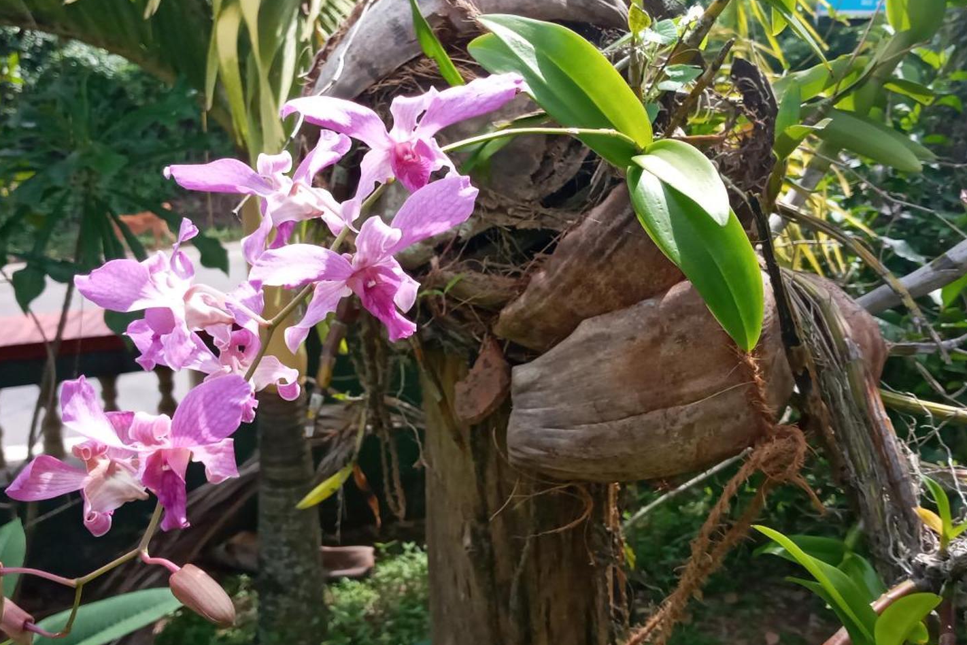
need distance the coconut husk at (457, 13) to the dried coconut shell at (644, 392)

29.8 cm

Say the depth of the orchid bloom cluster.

56.2 cm

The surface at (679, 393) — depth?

74.3 cm

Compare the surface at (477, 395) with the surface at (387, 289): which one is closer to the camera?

the surface at (387, 289)

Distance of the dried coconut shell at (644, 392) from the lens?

74.1 cm

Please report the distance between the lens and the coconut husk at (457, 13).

82.1 cm

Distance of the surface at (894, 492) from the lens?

80.3 cm

